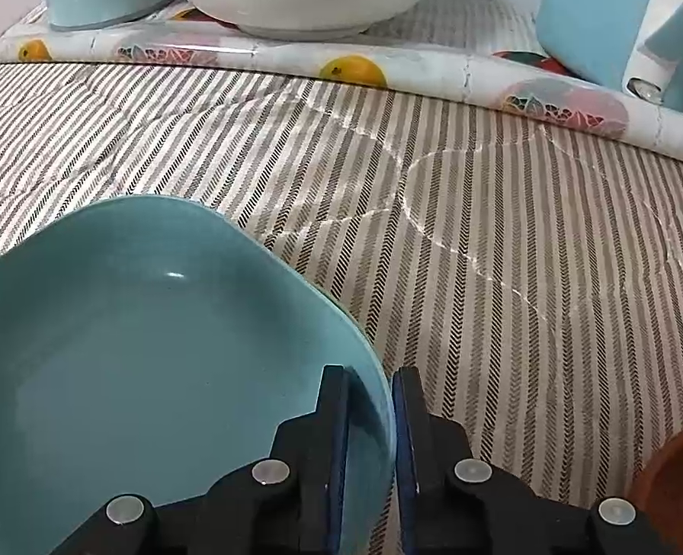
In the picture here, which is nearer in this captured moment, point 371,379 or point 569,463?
point 371,379

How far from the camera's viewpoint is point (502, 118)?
0.25 m

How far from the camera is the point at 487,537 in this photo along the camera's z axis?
0.06 metres

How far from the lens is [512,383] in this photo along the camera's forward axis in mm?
163

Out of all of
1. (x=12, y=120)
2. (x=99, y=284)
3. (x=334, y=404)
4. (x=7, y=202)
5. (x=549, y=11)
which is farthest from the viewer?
(x=549, y=11)

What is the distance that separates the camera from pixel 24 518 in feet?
0.38

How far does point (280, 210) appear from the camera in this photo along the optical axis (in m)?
0.20

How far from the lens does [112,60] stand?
267 mm

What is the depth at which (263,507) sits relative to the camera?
6.9cm

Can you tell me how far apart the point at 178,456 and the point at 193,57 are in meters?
0.23

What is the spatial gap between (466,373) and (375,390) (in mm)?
67

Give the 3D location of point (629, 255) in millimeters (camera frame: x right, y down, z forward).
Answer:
(140, -10, 198)

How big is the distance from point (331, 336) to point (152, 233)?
76 mm

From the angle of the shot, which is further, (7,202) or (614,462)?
(7,202)

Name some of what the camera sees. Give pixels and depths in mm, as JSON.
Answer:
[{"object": "blue plate", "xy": [130, 390], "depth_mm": 140}]

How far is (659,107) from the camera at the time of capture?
226mm

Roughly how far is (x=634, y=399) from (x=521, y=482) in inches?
4.84

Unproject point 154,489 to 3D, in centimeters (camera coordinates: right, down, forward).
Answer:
(-5.8, 6.5, 12.6)
